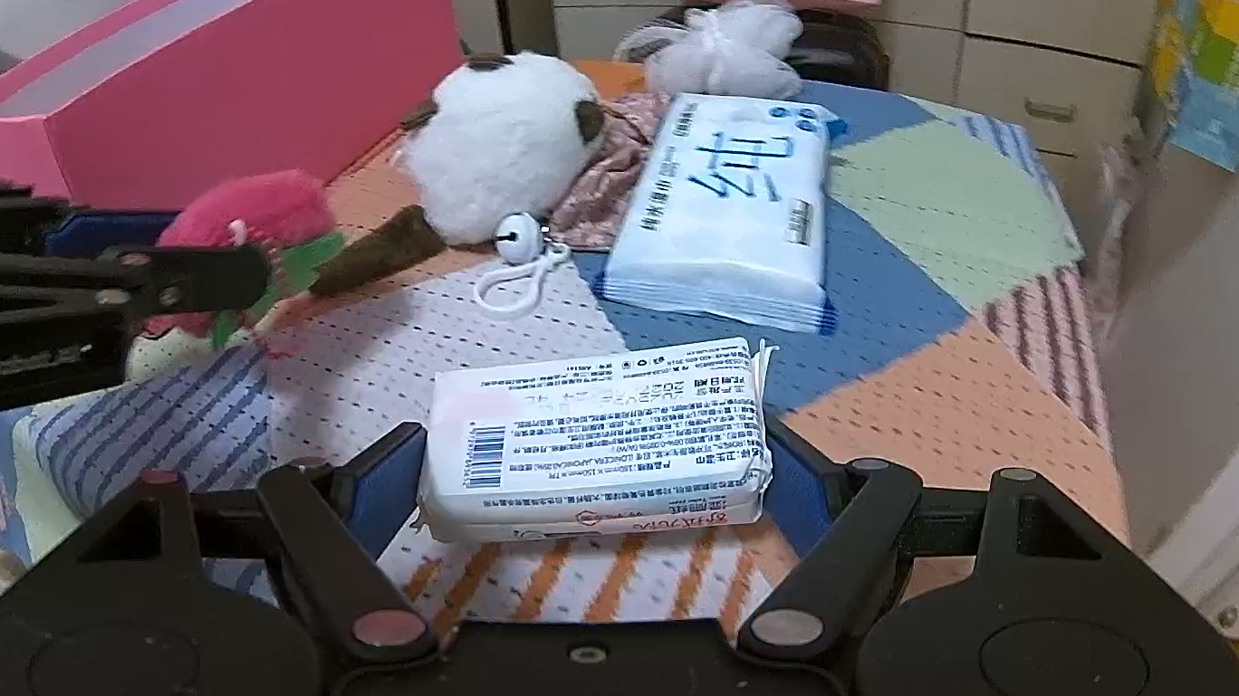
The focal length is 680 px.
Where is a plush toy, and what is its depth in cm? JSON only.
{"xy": [504, 137], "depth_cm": 24.6}
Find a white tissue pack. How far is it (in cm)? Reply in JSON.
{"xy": [720, 231], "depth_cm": 23.6}
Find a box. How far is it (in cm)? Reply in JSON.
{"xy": [287, 55], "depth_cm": 28.9}
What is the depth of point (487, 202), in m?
0.255
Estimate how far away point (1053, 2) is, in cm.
80.3
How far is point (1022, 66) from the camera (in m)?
0.889
